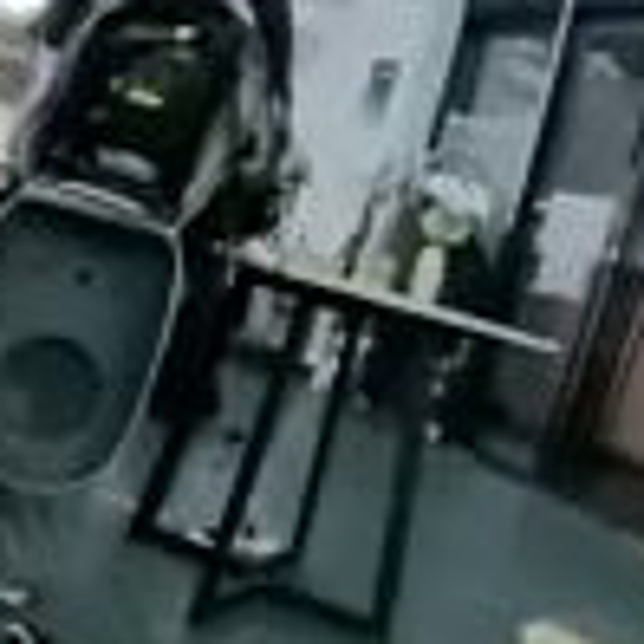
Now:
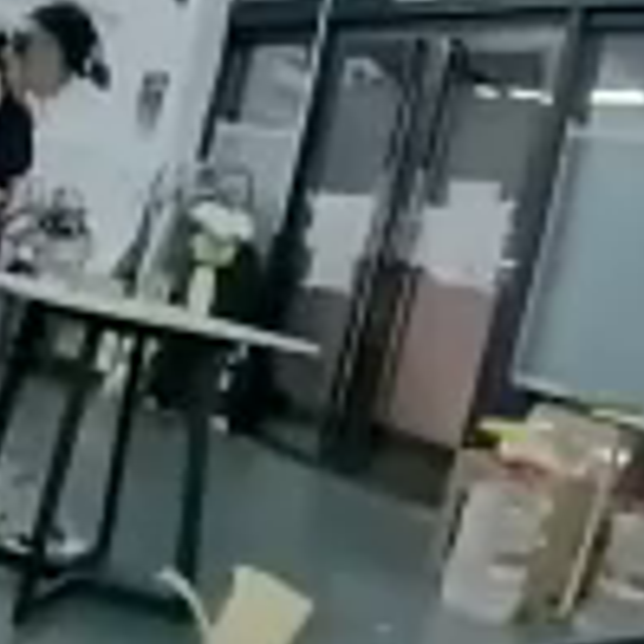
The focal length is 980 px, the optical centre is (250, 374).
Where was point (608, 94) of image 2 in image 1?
out of view
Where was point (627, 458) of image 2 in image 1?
out of view
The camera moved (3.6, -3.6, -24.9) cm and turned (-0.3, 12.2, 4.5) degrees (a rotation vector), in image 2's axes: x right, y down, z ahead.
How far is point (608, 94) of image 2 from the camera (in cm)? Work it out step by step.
Same point in image 1: out of view, so can't triangulate
Depth by eye ≈ 440.6 cm
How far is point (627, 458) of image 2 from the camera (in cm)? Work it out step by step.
Same point in image 1: out of view, so can't triangulate
Depth by eye ≈ 340.3 cm
